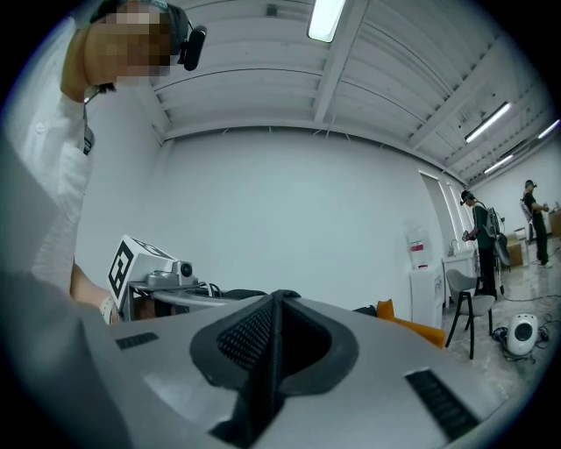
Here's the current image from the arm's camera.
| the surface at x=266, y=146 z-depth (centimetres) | 135 |
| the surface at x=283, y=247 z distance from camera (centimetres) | 106 |
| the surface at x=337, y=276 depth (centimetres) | 103 |
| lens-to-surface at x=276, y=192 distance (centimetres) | 120 |
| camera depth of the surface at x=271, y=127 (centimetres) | 145 |
